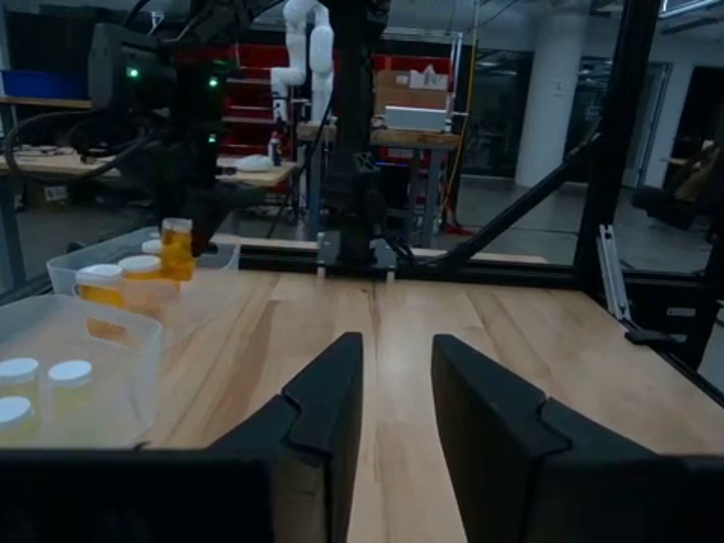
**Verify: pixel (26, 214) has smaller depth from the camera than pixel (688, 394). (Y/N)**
N

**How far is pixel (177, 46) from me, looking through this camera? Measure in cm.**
47.4 centimetres

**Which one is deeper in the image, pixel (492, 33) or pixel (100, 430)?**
Pixel (492, 33)

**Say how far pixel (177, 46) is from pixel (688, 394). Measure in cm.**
61.6 centimetres

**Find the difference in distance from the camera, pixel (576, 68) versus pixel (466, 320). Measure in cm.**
441.9 centimetres

